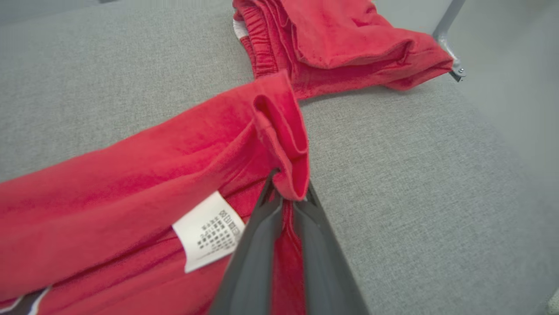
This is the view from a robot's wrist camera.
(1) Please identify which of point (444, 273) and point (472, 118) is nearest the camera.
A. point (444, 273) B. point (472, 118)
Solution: A
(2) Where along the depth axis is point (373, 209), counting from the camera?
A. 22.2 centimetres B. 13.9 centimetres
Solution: B
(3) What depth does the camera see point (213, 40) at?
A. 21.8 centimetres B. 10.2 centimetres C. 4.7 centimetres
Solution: A
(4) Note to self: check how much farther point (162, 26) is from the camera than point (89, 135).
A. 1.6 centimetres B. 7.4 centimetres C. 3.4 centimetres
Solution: B
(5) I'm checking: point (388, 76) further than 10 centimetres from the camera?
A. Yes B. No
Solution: A
